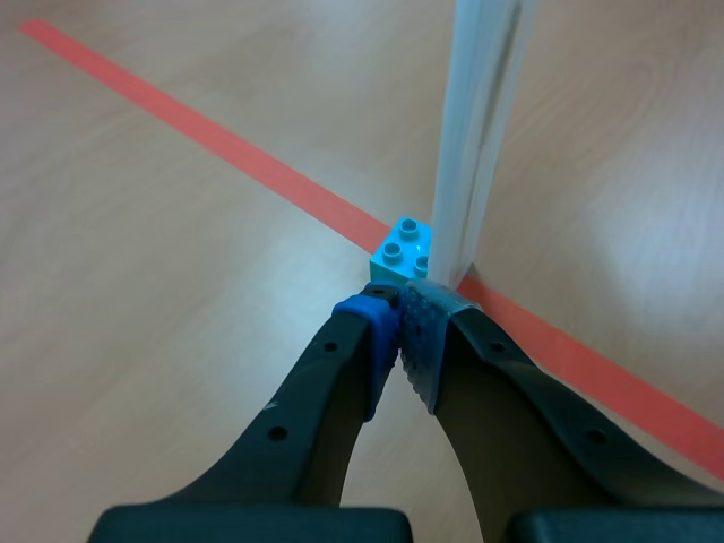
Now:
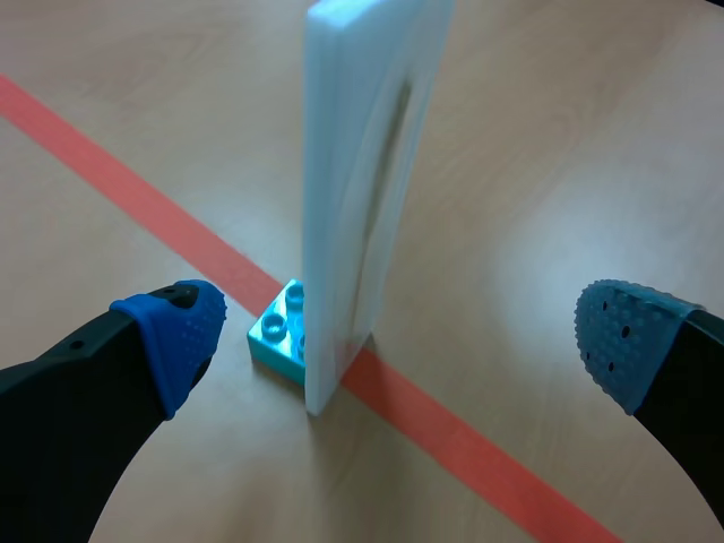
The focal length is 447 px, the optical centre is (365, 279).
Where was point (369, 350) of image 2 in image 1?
[472, 277]
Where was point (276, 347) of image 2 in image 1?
[395, 269]
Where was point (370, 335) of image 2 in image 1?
[472, 265]
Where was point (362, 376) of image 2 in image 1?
[468, 297]
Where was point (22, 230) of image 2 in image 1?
[177, 197]
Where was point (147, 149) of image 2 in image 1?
[264, 127]
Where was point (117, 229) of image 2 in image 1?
[249, 191]
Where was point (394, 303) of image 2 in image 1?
[490, 238]
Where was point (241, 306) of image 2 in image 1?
[358, 245]
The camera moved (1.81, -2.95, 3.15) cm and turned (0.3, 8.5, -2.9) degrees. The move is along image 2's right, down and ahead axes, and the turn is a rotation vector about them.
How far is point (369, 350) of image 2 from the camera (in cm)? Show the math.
In image 1: (472, 277)
Lens distortion: small
Corrected for the turn = (472, 277) rotated by (-0.3, -8.5, 2.9) degrees = (404, 283)
Disparity in y = 283 − 350 = -67 px
Pixels from centre = 283 − 279 = 4 px
Depth = (focal length × move down − pixels from centre × move ahead) / disparity = (447 × (-2.95) − 4 × 3.15) / (-67) = (-1318.65 − 12.6) / (-67) = -1331.25 / (-67) = 19.9 cm
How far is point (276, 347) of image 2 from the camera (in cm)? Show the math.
In image 1: (395, 269)
Lens distortion: small
Corrected for the turn = (395, 269) rotated by (-0.3, -8.5, 2.9) degrees = (329, 271)
Disparity in y = 271 − 347 = -76 px
Pixels from centre = 271 − 279 = -8 px
Depth = (focal length × move down − pixels from centre × move ahead) / disparity = (447 × (-2.95) − (-8) × 3.15) / (-76) = (-1318.65 − (-25.2)) / (-76) = -1293.45 / (-76) = 17.0 cm
